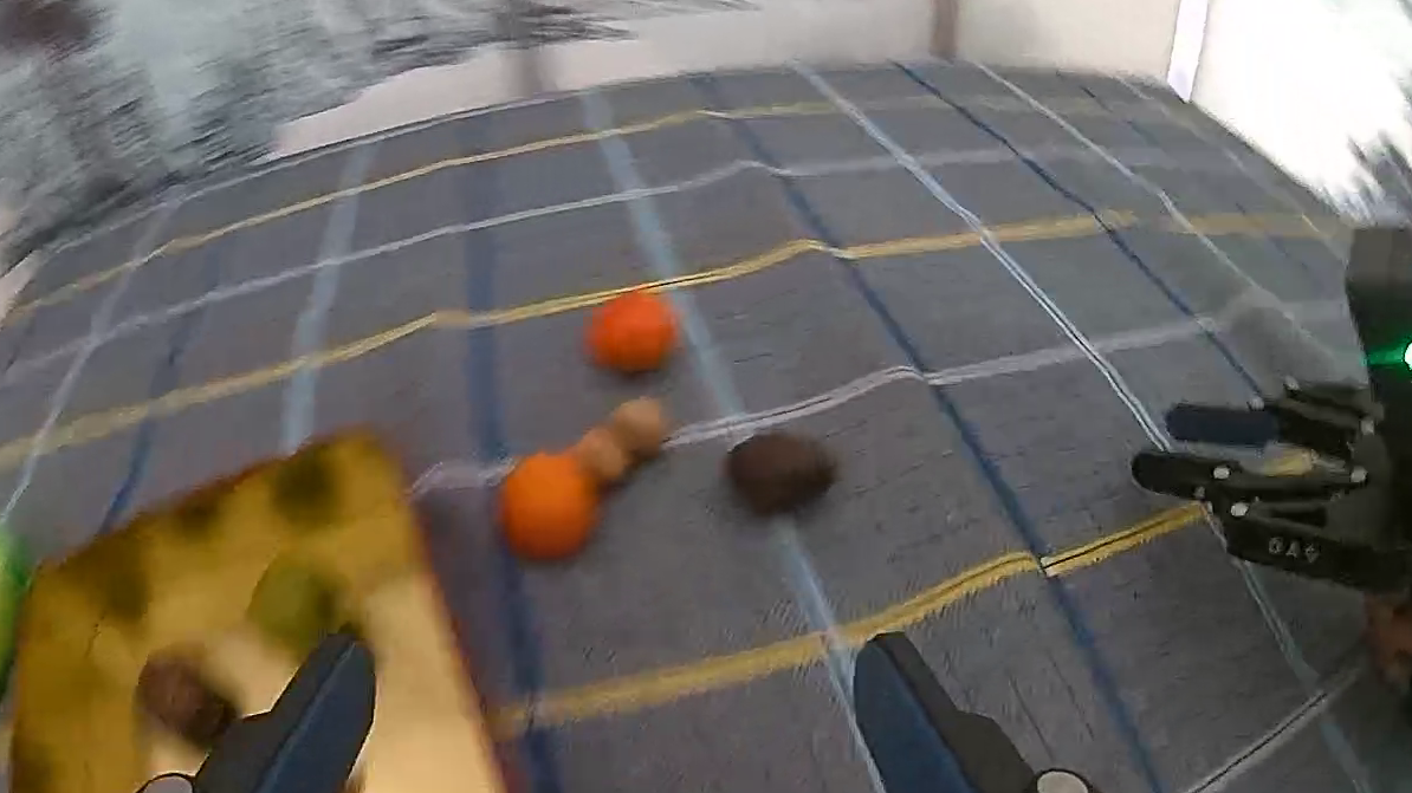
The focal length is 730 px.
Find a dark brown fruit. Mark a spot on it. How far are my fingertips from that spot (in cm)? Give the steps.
Where the fingertips would meet: at (613, 637), depth ≈ 13.1 cm
Dark brown fruit: at (782, 470), depth ≈ 25.9 cm
Forward = object depth - fingertip depth = 25.9 - 13.1 = 12.8 cm
Right of the fingertips ≈ 6.1 cm
Down from the fingertips ≈ -2.6 cm
Total distance = √(forward² + right² + down²) = √(12.8² + 6.1² + (-2.6)²) = 14.4 cm
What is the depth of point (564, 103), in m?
0.594
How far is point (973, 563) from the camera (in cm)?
24.6
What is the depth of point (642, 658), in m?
0.241
